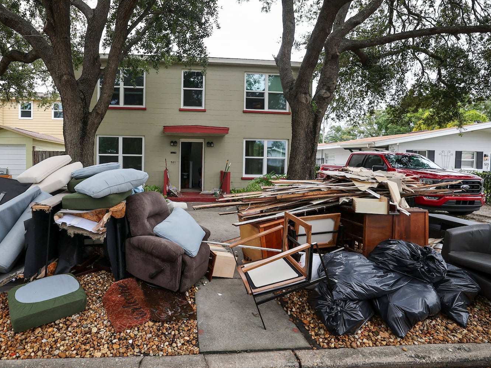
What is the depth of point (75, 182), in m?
4.121
